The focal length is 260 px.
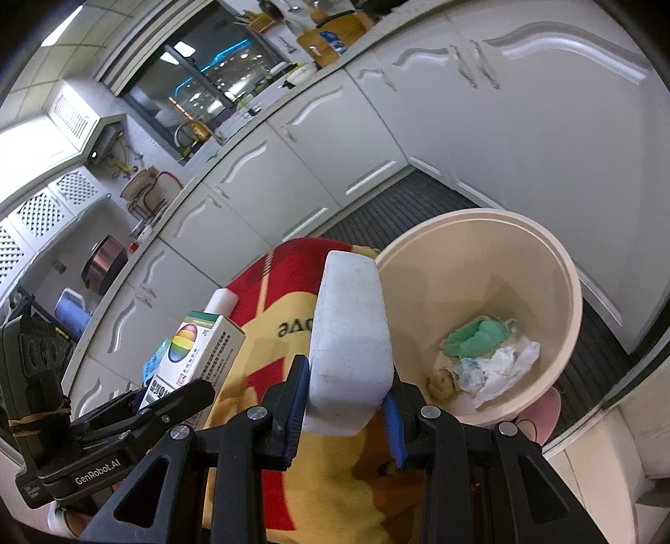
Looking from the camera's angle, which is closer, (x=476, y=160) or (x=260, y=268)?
(x=260, y=268)

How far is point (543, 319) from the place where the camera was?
0.288m

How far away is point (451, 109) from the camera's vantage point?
1.814 feet

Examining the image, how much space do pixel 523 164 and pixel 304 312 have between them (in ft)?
1.831

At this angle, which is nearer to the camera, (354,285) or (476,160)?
(354,285)

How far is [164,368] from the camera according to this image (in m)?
0.153

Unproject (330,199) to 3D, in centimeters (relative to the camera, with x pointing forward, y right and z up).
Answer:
(142.2, -2.6, 40.5)

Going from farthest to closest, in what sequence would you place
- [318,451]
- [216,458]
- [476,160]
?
1. [476,160]
2. [318,451]
3. [216,458]

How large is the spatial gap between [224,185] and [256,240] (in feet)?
1.277

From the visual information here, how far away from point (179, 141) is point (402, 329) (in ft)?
6.695

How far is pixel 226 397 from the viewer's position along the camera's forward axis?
251 mm

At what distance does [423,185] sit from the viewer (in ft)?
4.049

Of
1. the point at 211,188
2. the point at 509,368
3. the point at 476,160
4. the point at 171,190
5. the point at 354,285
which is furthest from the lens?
the point at 171,190

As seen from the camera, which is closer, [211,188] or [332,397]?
[332,397]

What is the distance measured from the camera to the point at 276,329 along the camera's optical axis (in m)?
0.270

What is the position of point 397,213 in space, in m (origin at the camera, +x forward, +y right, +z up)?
(1.214, 0.299, 0.285)

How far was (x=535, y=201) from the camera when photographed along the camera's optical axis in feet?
1.531

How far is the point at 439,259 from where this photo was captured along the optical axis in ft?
1.174

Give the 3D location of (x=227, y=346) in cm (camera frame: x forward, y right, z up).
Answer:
(16.3, -7.4, -5.0)

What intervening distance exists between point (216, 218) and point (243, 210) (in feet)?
0.553

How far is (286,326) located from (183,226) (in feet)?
4.535

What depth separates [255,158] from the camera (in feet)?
3.935

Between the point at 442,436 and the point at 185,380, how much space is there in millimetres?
151
